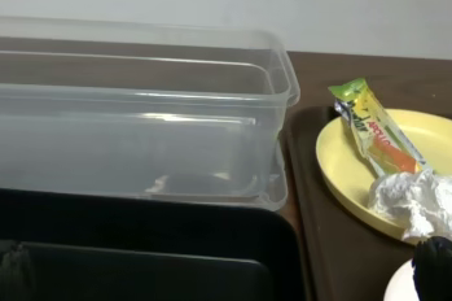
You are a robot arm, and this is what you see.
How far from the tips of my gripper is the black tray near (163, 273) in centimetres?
Around 20.2 cm

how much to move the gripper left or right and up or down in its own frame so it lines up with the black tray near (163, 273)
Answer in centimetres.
Left by 3.8 cm, down by 14.7 cm

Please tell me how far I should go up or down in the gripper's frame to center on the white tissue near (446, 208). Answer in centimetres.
Down by 11.0 cm

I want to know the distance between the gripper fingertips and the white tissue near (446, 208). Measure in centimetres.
Around 24.4 cm

